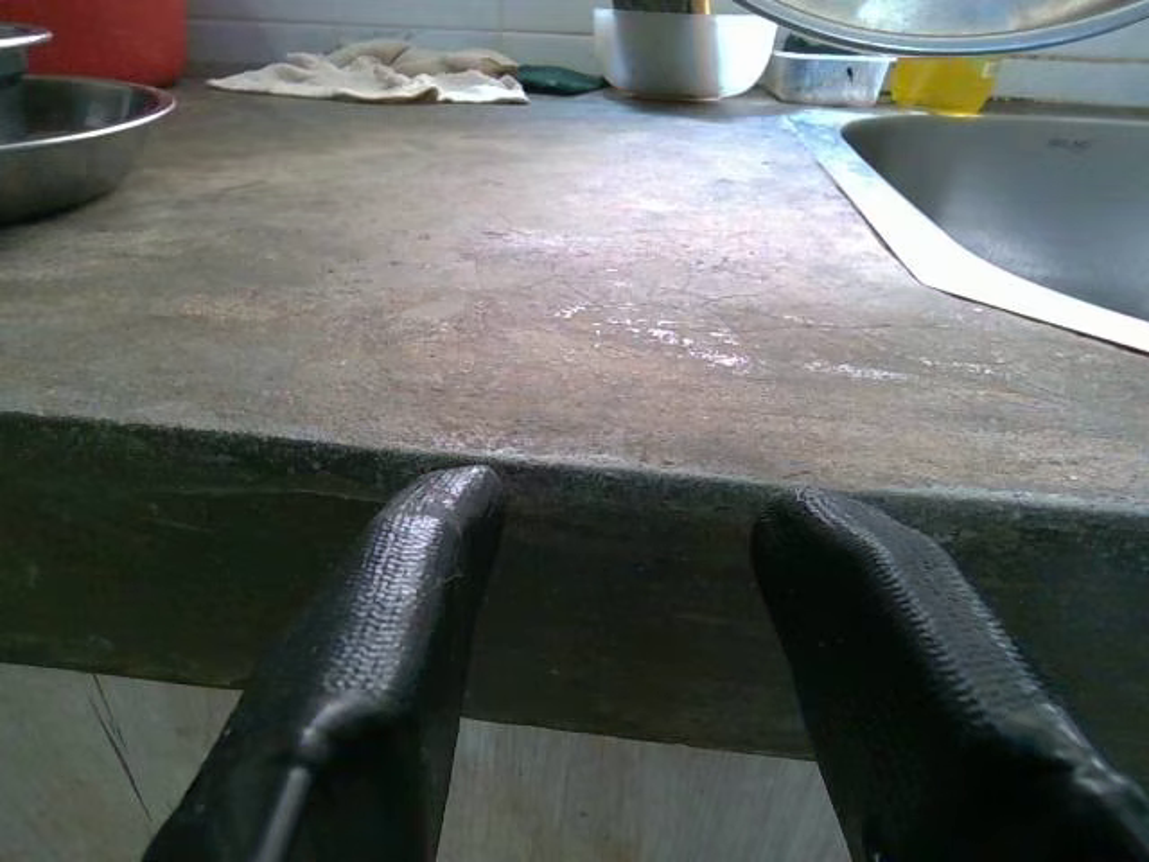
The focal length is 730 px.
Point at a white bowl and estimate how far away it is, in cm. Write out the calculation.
Position in the image: (656, 54)
Opposite edges: (598, 53), (767, 59)
Apparent span = √((767 - 598)² + (59 - 53)²) = 169 px
True span ≈ 12.2 cm
Depth = focal length · true span / apparent span = 730 · 12.2 / 169 = 52.7 cm
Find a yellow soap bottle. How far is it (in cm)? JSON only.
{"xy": [947, 85], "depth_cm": 54.3}
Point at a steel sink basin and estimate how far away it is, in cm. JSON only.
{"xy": [1011, 211], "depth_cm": 57.5}
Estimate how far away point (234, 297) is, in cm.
19.1
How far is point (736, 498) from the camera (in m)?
0.128
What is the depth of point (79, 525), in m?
0.152
